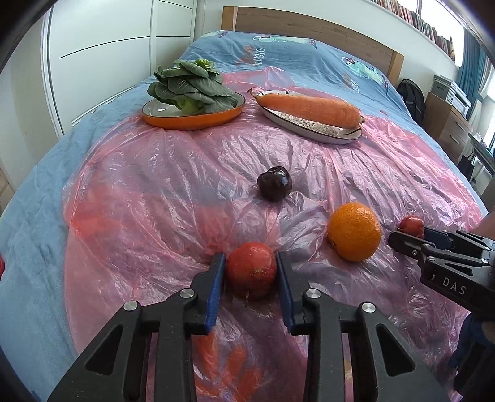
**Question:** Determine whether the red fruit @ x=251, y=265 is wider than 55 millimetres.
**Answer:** No.

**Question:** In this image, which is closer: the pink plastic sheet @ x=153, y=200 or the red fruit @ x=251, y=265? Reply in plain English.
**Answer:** Out of the pink plastic sheet and the red fruit @ x=251, y=265, closest to the camera is the red fruit.

